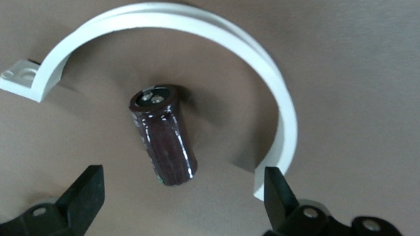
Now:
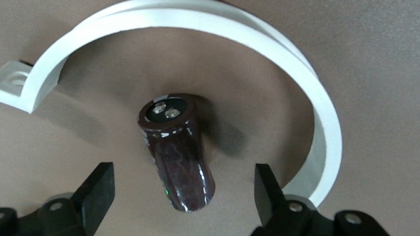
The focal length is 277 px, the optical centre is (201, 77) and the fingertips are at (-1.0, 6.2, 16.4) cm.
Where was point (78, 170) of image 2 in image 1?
[78, 157]
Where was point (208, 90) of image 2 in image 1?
[188, 81]
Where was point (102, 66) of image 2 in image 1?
[98, 62]
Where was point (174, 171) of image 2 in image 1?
[160, 148]
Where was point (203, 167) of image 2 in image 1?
[185, 145]
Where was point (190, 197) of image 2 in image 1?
[175, 172]
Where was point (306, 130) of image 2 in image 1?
[271, 114]
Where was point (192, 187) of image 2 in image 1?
[176, 163]
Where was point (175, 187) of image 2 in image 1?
[161, 164]
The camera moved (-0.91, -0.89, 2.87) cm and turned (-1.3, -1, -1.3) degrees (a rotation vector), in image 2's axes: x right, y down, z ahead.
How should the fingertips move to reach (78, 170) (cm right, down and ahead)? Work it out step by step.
Match in image 1: (78, 157)
Lens distortion: small
With the camera's turn undone = (78, 157) rotated by (1.3, 1, 1.3) degrees = (83, 147)
Disparity in y = 147 - 170 = -23 px
Pixels from centre = 147 - 77 = 70 px
Depth = (focal length * move down - pixels from centre * move ahead) / disparity = (277 * (-0.89) - 70 * 2.87) / (-23) = (-246.53 - 200.9) / (-23) = -447.43 / (-23) = 19.5 cm
Right of the camera = (x - centre x) * depth / focal length = (78 - 201) * 19.5 / 277 = -8.7 cm
Down from the camera = (y - centre y) * depth / focal length = (170 - 77) * 19.5 / 277 = 6.5 cm
From the fingertips = (right, down, depth) - fingertips = (-8.7, 6.5, 19.5) - (-1.0, 6.2, 16.4) = (-7.7, 0.3, 3.1) cm
Would closing now pinch that exact spot? no
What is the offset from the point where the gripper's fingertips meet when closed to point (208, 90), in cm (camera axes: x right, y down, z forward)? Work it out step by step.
Match in image 1: (188, 81)
Lens distortion: small
With the camera's turn undone = (188, 81) rotated by (1.3, 1, 1.3) degrees = (193, 74)
Disparity in y = 74 - 90 = -16 px
Pixels from centre = 74 - 77 = -3 px
Depth = (focal length * move down - pixels from centre * move ahead) / disparity = (277 * (-0.89) - (-3) * 2.87) / (-16) = (-246.53 - (-8.61)) / (-16) = -237.92 / (-16) = 14.9 cm
Right of the camera = (x - centre x) * depth / focal length = (208 - 201) * 14.9 / 277 = 0.4 cm
Down from the camera = (y - centre y) * depth / focal length = (90 - 77) * 14.9 / 277 = 0.7 cm
From the fingertips = (right, down, depth) - fingertips = (0.4, 0.7, 14.9) - (-1.0, 6.2, 16.4) = (1.4, -5.5, -1.5) cm
Would closing now pinch that exact spot? no
